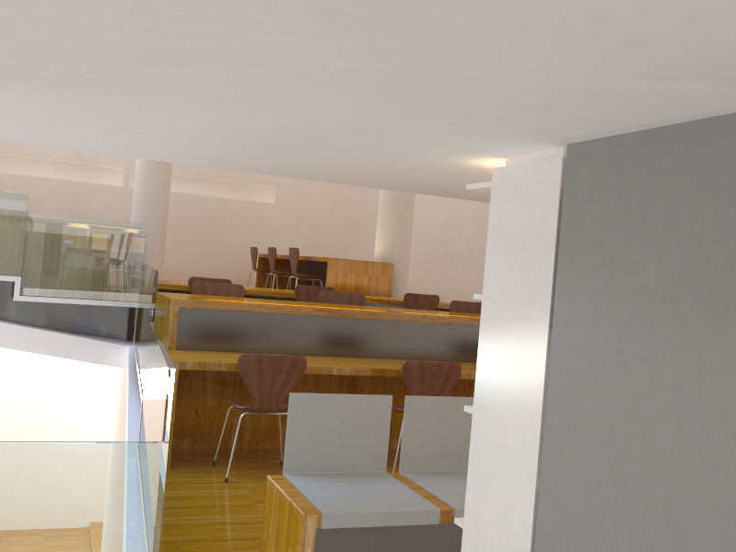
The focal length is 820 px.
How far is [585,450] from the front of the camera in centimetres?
186

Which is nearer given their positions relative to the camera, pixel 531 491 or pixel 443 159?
pixel 531 491

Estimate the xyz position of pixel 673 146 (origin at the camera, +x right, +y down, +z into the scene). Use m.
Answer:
(0.63, -0.27, 1.66)

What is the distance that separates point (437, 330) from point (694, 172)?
4.17m

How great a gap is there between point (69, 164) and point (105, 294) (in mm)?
4225

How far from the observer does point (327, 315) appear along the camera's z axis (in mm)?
5421

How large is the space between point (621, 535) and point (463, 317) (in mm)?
4133

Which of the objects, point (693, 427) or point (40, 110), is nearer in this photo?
point (693, 427)

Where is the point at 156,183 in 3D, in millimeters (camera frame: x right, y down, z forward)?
(-2533, -1102, 9765)

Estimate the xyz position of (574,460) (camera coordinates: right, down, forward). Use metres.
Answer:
(0.48, 0.43, 1.90)

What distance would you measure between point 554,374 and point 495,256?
436 mm

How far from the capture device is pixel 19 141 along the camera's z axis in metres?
2.93

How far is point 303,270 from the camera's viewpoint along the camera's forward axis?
11916 mm

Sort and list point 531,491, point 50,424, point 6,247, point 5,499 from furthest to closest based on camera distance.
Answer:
point 50,424, point 6,247, point 5,499, point 531,491

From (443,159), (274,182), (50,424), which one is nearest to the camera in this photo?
(443,159)

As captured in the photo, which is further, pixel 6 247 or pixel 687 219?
pixel 6 247

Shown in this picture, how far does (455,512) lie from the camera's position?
306 cm

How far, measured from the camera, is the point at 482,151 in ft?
7.36

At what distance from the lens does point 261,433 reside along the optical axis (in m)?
5.25

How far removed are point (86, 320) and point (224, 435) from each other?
3490mm

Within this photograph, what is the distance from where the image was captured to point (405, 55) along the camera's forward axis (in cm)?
132

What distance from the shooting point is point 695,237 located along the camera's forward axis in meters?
1.59

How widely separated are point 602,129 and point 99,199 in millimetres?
10479
